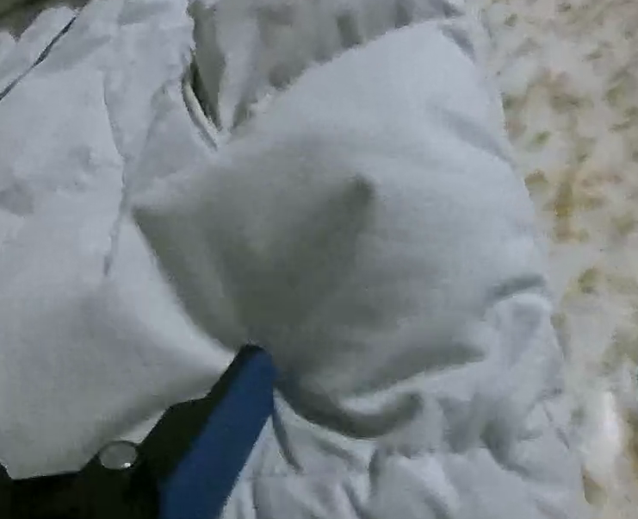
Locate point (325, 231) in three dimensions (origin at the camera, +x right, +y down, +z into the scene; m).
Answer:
(0.001, -0.006, 0.124)

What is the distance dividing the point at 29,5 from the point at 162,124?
0.246m

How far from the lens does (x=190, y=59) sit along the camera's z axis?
249 millimetres

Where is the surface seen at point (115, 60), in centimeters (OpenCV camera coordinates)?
(-11.2, -9.9, 25.4)

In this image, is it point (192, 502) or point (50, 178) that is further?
point (50, 178)

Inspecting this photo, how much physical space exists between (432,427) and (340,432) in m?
0.022

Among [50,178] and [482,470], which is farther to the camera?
[50,178]

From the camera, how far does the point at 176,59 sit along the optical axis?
25.1 centimetres

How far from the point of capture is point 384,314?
117 mm

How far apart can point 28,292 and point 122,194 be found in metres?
0.058

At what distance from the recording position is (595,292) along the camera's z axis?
14.9 cm

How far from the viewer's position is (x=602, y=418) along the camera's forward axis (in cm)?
12.9

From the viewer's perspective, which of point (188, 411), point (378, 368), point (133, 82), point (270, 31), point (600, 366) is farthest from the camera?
point (133, 82)

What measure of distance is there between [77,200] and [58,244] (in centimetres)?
2.6

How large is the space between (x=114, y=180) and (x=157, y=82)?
63mm

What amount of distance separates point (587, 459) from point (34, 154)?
0.245 m

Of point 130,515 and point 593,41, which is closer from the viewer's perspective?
point 130,515

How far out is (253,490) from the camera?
0.114m

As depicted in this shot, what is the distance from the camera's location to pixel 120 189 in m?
0.204

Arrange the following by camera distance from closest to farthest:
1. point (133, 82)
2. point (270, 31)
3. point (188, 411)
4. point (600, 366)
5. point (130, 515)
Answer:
point (130, 515)
point (188, 411)
point (600, 366)
point (270, 31)
point (133, 82)

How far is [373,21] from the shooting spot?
16.1 cm

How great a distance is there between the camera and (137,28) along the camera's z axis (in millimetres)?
261

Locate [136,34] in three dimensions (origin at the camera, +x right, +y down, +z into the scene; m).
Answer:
(-0.105, -0.116, 0.259)
